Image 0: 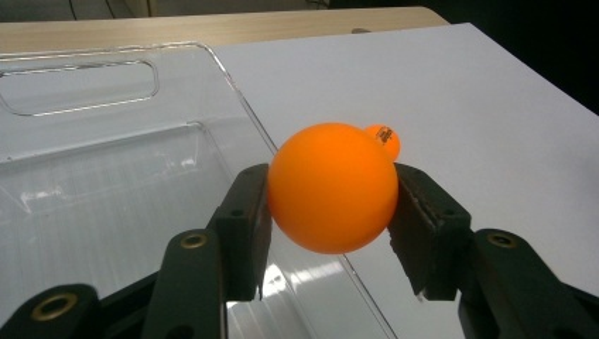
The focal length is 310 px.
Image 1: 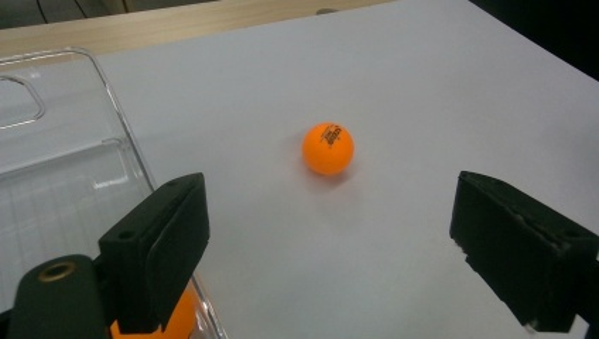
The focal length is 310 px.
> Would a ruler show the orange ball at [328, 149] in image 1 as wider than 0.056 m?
No.
